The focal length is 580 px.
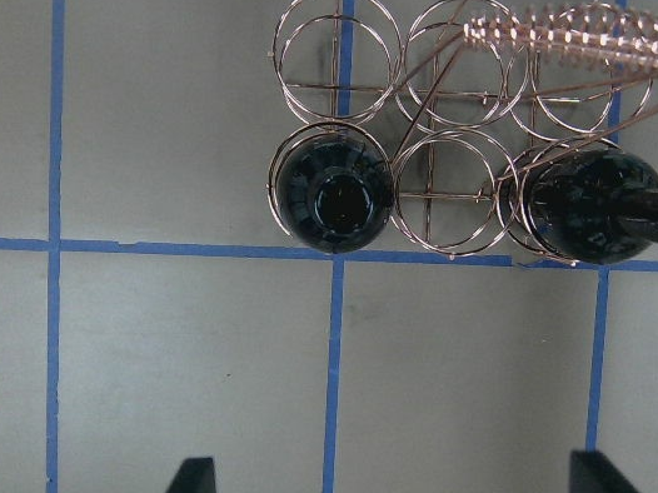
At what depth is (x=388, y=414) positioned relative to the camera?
0.515m

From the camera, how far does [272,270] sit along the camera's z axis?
506mm

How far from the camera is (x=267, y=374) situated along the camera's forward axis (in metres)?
0.512

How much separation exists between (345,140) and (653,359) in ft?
1.206

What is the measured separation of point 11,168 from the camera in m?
0.500

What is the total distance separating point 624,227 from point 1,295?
1.600 feet

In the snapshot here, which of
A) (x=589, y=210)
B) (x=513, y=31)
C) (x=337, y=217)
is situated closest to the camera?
(x=513, y=31)

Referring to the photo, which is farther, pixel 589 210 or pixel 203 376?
pixel 203 376

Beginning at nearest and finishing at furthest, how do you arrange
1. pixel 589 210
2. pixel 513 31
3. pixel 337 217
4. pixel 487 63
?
pixel 513 31
pixel 337 217
pixel 589 210
pixel 487 63

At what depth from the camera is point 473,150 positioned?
462mm

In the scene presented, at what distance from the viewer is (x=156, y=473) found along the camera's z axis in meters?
0.518

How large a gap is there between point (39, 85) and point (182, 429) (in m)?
0.319

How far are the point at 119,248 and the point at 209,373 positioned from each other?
134mm

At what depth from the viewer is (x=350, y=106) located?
1.629 ft

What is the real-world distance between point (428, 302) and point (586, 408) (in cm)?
17.5

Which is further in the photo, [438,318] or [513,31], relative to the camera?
[438,318]

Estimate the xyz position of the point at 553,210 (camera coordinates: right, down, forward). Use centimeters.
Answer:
(14.1, -2.2, 35.7)

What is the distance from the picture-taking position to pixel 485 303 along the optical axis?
508 mm

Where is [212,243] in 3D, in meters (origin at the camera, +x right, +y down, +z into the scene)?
(-0.101, -0.003, 0.505)

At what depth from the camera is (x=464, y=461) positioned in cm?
51.8

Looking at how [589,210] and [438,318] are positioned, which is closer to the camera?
[589,210]

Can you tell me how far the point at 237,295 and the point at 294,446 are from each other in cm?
14.4

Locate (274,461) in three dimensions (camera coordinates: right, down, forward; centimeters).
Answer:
(-4.8, 19.2, 51.7)
